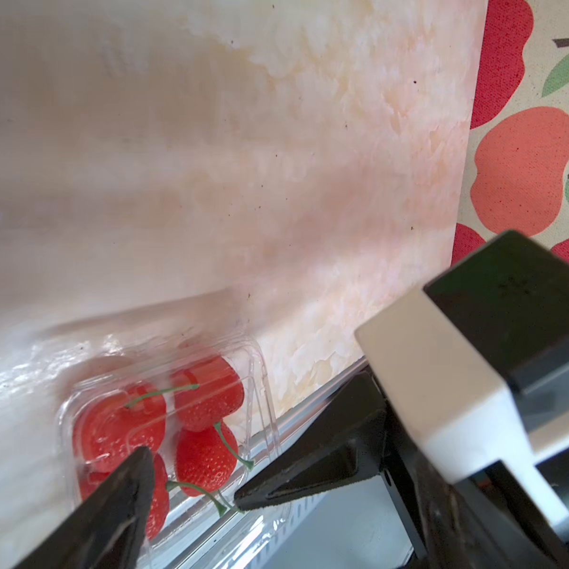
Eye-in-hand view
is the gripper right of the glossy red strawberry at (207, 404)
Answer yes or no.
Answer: yes
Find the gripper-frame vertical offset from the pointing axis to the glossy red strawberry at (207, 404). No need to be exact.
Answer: Go 4 centimetres down.
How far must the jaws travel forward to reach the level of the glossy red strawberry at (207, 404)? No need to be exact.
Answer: It's 6 centimetres.
